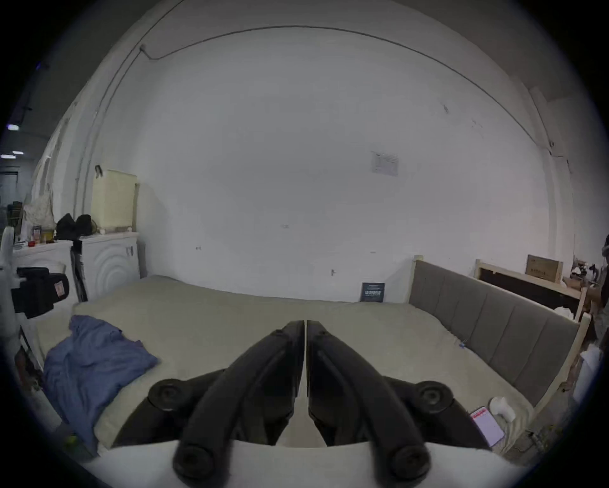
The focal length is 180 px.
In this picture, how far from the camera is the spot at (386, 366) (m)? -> about 0.506 m
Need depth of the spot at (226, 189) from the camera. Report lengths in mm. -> about 1143 mm
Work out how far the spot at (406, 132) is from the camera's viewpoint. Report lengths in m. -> about 1.083 m
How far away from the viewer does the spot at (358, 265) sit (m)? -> about 1.191 m
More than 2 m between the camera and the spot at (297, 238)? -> no
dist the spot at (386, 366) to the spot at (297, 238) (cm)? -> about 88.9 cm
